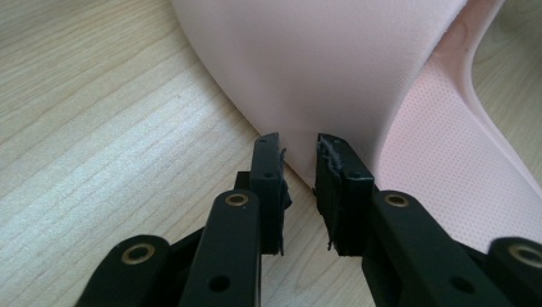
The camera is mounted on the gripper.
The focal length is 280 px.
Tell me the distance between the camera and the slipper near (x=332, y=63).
~91 millimetres
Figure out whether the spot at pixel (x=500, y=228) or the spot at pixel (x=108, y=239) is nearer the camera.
The spot at pixel (x=108, y=239)
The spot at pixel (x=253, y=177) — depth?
~77 millimetres
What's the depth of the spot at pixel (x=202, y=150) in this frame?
~125 millimetres
